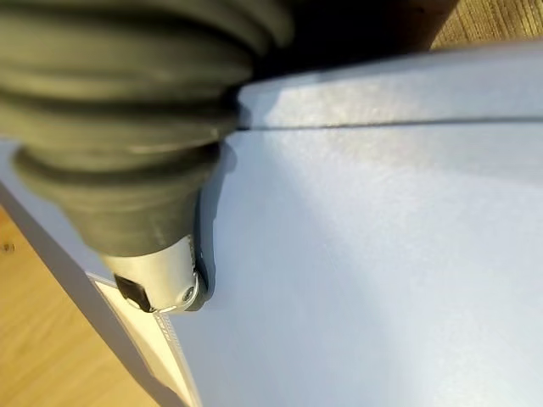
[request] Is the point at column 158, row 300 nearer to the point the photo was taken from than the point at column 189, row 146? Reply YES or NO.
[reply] NO
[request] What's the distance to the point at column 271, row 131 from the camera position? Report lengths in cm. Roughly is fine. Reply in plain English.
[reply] The estimated depth of the point at column 271, row 131 from the camera is 7 cm.
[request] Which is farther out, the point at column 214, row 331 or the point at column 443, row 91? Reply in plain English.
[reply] In this photo, of the point at column 214, row 331 and the point at column 443, row 91, the more distant one is the point at column 214, row 331.
